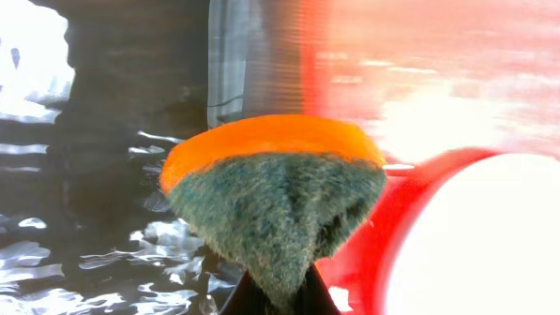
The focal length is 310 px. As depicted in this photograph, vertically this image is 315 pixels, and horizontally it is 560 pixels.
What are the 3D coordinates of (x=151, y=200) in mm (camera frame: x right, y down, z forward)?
(-62, 21, 146)

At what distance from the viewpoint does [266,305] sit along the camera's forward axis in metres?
0.073

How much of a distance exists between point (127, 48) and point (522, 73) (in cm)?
24.2

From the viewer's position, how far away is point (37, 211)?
0.133 m

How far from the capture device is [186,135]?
145 mm

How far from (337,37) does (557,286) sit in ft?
0.932

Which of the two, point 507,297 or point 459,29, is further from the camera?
point 507,297

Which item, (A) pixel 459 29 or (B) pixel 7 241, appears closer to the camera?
(B) pixel 7 241

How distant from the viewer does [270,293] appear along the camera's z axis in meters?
0.071

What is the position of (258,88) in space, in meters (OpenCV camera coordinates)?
(-0.011, -0.035, 0.154)

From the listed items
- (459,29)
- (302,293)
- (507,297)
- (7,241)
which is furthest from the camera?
(507,297)

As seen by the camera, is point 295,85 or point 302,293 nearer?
point 302,293

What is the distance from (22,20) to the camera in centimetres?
12.1

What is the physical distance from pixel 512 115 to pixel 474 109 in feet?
0.118

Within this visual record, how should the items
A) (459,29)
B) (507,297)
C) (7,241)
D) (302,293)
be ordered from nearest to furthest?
(302,293) < (7,241) < (459,29) < (507,297)

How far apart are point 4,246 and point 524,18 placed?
315mm

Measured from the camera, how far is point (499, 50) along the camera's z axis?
194mm

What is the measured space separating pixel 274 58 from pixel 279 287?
11.6 cm

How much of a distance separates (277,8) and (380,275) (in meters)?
0.171

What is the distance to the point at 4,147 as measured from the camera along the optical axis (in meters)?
0.126

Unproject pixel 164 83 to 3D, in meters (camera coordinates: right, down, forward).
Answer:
(-0.053, -0.034, 0.139)

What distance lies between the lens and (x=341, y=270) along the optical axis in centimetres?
18.8

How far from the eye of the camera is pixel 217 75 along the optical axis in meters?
0.146
